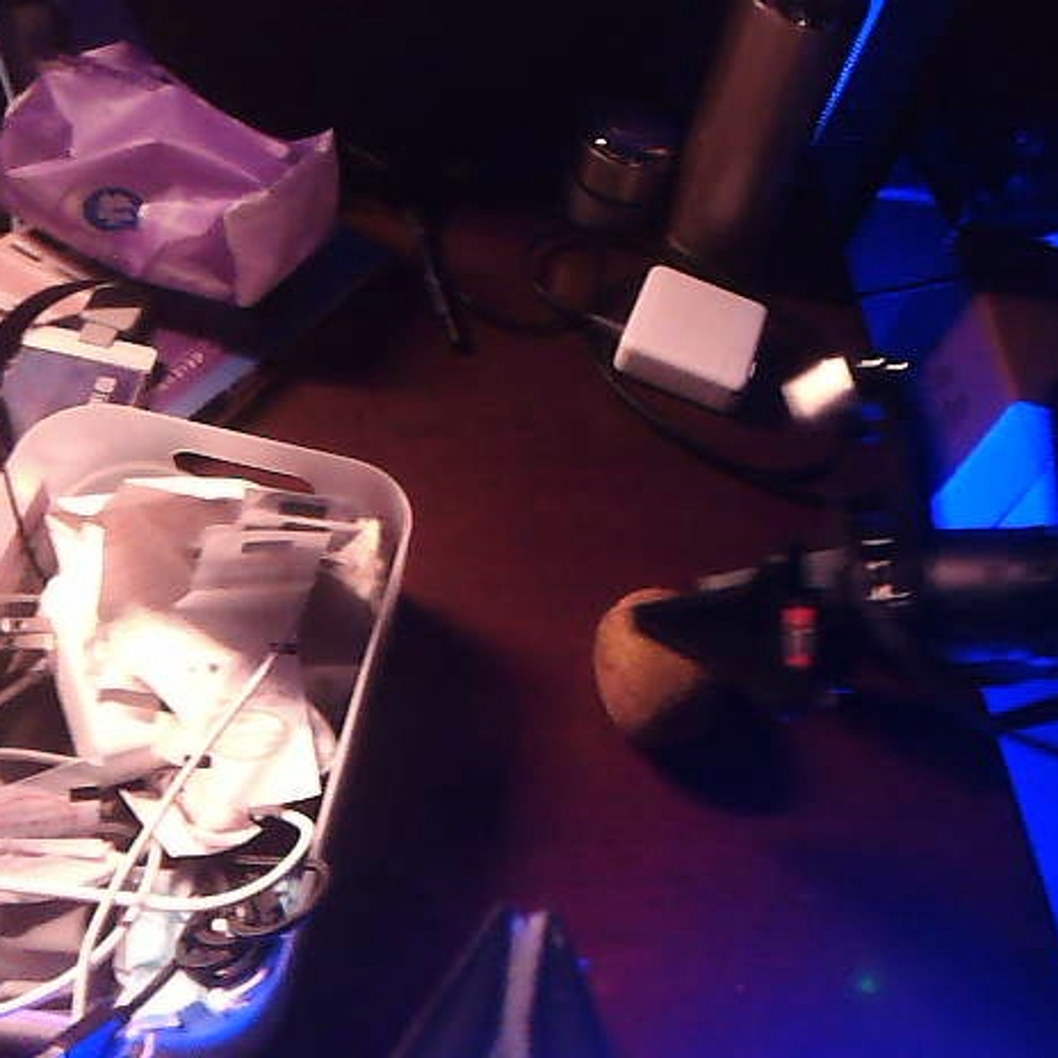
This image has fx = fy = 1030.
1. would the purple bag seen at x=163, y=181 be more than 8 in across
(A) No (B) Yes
A
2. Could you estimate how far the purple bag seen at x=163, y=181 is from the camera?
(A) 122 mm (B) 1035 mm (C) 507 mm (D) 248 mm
C
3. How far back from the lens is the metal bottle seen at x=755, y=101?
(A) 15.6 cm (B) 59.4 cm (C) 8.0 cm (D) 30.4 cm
B
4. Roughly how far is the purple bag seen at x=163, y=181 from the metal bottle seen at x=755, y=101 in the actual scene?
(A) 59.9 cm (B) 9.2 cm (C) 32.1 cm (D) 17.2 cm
C
